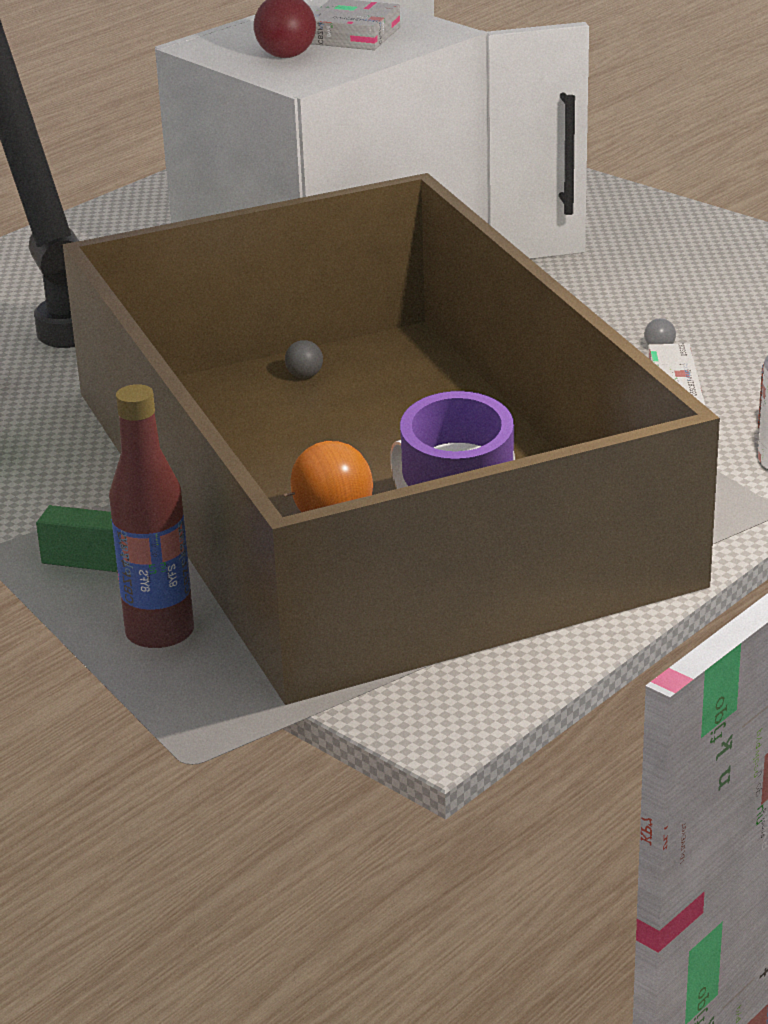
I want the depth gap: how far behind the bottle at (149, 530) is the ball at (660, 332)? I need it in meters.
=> Roughly 0.48 m.
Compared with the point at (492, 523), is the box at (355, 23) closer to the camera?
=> No.
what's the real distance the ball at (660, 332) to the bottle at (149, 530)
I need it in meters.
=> Roughly 0.71 m.
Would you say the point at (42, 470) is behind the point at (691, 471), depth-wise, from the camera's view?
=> Yes.
